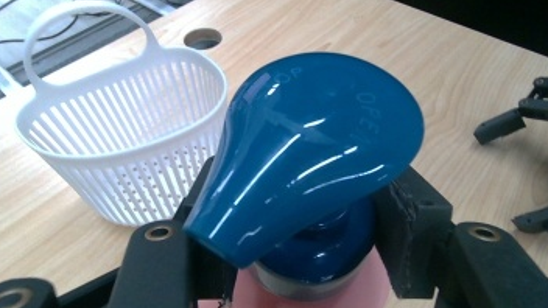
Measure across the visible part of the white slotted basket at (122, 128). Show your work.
Physical size ≈ 12.2 cm
Edge pixels: (68, 181), (154, 37)
Size in the image = √((154 − 68)² + (181 − 37)²) = 168 px
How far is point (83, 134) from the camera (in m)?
0.27
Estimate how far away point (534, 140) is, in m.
0.34
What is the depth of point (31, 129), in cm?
23.3
